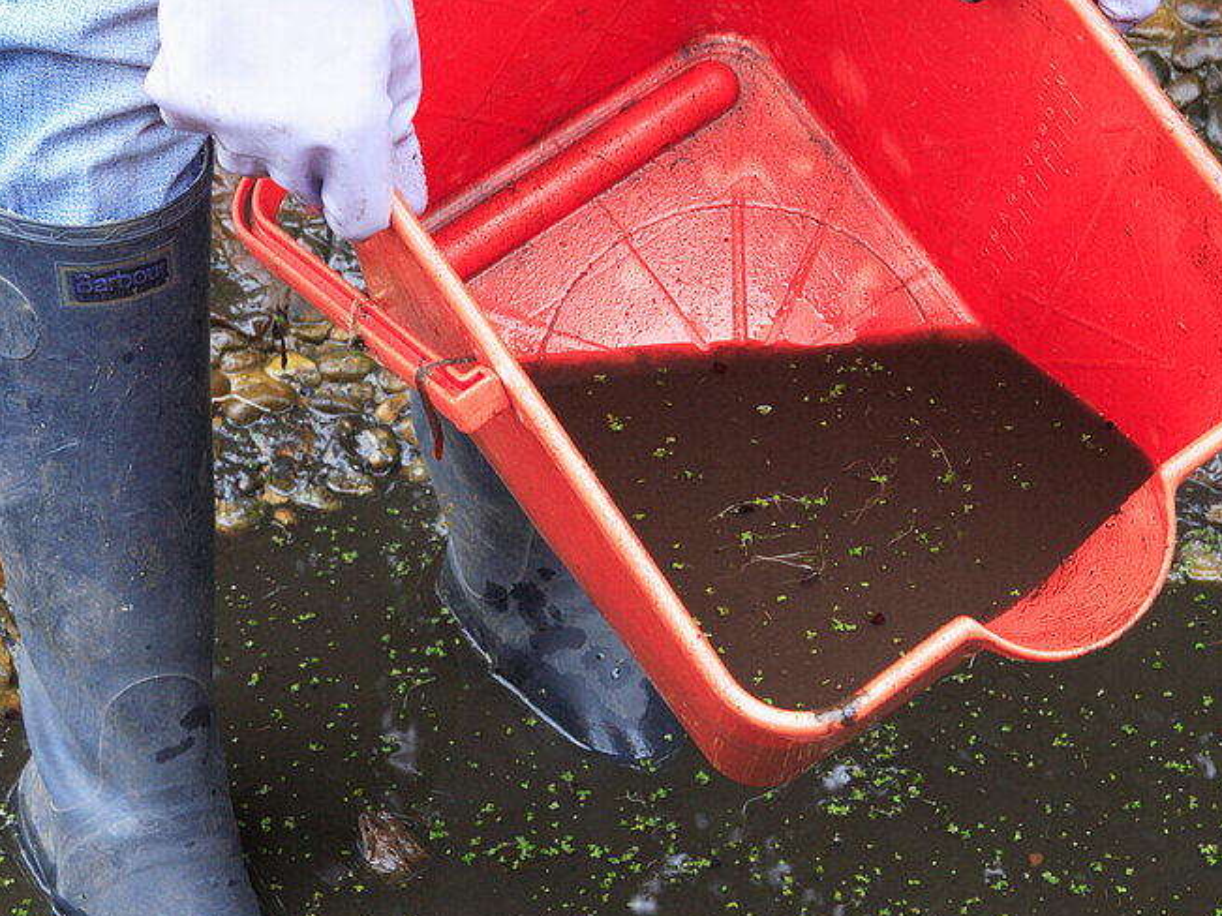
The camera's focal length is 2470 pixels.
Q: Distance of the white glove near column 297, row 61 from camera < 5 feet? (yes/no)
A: Yes
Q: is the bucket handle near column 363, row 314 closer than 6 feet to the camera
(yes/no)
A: Yes
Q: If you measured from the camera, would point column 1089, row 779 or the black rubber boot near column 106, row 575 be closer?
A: black rubber boot near column 106, row 575
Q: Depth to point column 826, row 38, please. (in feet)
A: 4.4
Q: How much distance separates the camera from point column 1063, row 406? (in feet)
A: 4.1
